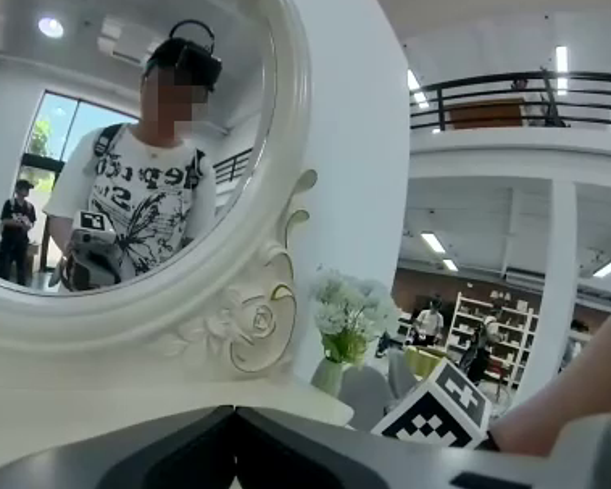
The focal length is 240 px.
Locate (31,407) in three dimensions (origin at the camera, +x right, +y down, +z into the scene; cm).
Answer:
(-24.0, 14.1, 9.7)

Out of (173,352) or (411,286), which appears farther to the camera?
(411,286)

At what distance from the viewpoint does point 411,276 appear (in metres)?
5.275

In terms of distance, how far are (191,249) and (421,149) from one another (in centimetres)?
322.7

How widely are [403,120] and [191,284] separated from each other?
94.5 centimetres

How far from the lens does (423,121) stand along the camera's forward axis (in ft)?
9.993

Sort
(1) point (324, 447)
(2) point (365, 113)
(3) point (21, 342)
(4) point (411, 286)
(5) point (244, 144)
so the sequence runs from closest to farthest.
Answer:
(1) point (324, 447) < (3) point (21, 342) < (5) point (244, 144) < (2) point (365, 113) < (4) point (411, 286)

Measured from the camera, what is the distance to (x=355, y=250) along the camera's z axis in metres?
0.583

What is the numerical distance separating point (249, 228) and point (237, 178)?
6.8cm

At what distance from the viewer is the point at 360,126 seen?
57.5cm

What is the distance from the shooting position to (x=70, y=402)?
0.428 feet

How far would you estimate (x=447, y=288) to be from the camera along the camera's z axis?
5.061 metres

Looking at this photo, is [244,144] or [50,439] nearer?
[50,439]

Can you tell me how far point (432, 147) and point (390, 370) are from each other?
8.665ft

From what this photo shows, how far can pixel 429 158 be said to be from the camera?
2881 millimetres

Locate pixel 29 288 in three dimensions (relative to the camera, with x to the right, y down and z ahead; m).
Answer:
(-0.246, 0.028, 0.129)

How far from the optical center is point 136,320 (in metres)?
0.187
